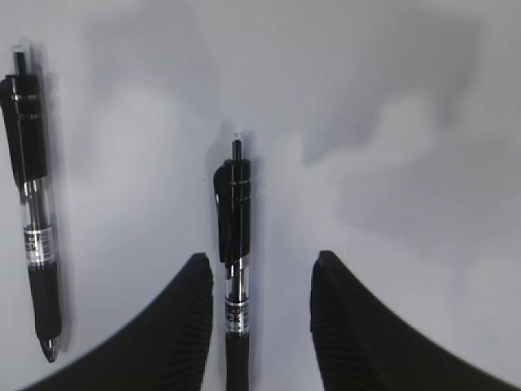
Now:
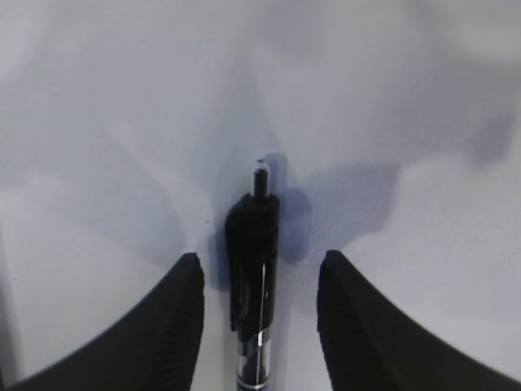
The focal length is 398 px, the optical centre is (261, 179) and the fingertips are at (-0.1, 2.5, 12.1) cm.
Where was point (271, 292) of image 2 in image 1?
[247, 229]
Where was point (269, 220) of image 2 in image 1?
[244, 175]
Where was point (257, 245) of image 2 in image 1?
[236, 193]
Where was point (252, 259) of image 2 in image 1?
[232, 203]
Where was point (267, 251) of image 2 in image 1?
[243, 197]
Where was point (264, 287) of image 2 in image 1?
[242, 224]
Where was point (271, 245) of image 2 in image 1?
[246, 193]
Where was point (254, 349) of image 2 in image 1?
[236, 272]
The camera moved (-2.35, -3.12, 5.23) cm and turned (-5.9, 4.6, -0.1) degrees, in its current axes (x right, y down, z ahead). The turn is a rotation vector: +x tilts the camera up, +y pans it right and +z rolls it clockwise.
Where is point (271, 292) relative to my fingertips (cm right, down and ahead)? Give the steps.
Match in image 1: (247, 229)
Lens distortion: small
With the camera's turn undone = (247, 229) rotated by (5.9, -4.6, 0.1) degrees = (215, 188)
Disparity in y = 188 − 292 = -104 px
Pixels from centre = 188 − 179 = 9 px
Depth = (focal length × move down − pixels from centre × move ahead) ÷ disparity = (398 × (-3.12) − 9 × 5.23) ÷ (-104) = (-1241.76 − 47.07) ÷ (-104) = -1288.83 ÷ (-104) = 12.4 cm
Right of the camera = (x − centre x) × depth ÷ focal length = (271 − 261) × 12.4 ÷ 398 = 0.3 cm
Down from the camera = (y − centre y) × depth ÷ focal length = (292 − 179) × 12.4 ÷ 398 = 3.5 cm
Offset = (right, down, depth) − fingertips = (0.3, 3.5, 12.4) − (-0.1, 2.5, 12.1) = (0.4, 1.0, 0.3) cm
Between the fingers? yes
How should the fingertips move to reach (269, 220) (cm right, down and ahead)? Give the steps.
Match in image 1: (244, 175)
Lens distortion: small
With the camera's turn undone = (244, 175) rotated by (5.9, -4.6, 0.1) degrees = (212, 134)
Disparity in y = 134 − 220 = -86 px
Pixels from centre = 134 − 179 = -45 px
Depth = (focal length × move down − pixels from centre × move ahead) ÷ disparity = (398 × (-3.12) − (-45) × 5.23) ÷ (-86) = (-1241.76 − (-235.35)) ÷ (-86) = -1006.41 ÷ (-86) = 11.7 cm
Right of the camera = (x − centre x) × depth ÷ focal length = (269 − 261) × 11.7 ÷ 398 = 0.2 cm
Down from the camera = (y − centre y) × depth ÷ focal length = (220 − 179) × 11.7 ÷ 398 = 1.2 cm
Offset = (right, down, depth) − fingertips = (0.2, 1.2, 11.7) − (-0.1, 2.5, 12.1) = (0.3, -1.3, -0.4) cm
Between the fingers? maybe
